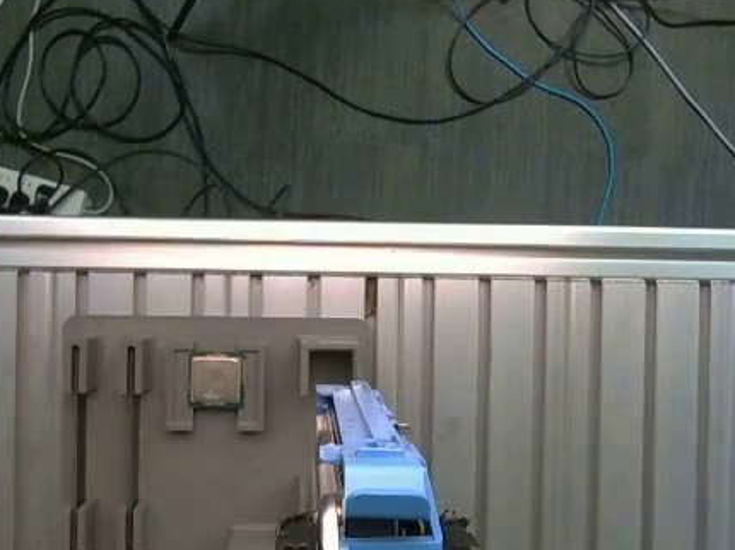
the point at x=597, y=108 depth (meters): 1.3
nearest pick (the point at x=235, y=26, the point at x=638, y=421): point at x=638, y=421
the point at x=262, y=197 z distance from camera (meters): 1.3
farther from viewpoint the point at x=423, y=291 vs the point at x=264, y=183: point at x=264, y=183
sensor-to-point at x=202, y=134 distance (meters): 1.3
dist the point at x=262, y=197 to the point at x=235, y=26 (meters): 0.3
